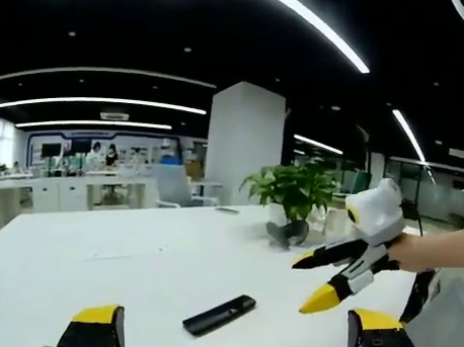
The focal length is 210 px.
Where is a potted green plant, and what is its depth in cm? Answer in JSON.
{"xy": [294, 191], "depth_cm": 78.0}
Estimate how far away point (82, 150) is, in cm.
386.4
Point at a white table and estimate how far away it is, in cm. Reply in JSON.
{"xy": [107, 267], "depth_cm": 44.7}
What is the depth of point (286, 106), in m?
3.498
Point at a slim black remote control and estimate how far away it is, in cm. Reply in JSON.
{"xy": [219, 315], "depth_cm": 33.6}
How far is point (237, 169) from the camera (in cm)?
305.8
